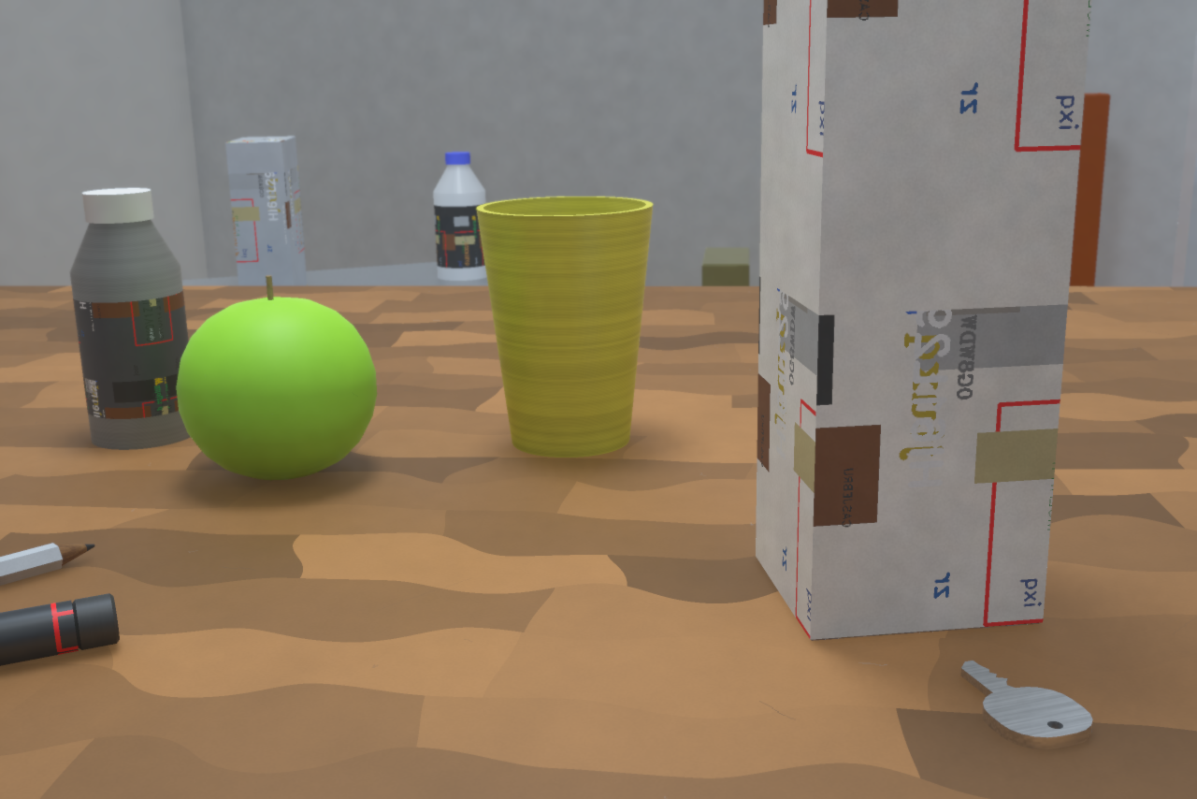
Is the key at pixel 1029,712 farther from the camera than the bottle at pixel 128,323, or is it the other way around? bottle
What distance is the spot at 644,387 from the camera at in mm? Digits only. 686
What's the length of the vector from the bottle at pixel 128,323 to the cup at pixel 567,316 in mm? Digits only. 204
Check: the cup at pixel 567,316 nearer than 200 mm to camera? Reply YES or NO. NO.
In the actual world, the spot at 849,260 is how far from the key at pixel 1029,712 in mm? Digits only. 131
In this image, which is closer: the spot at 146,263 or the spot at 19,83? spot at 146,263
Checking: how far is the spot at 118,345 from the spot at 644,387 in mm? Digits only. 268
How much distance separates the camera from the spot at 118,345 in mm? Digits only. 580
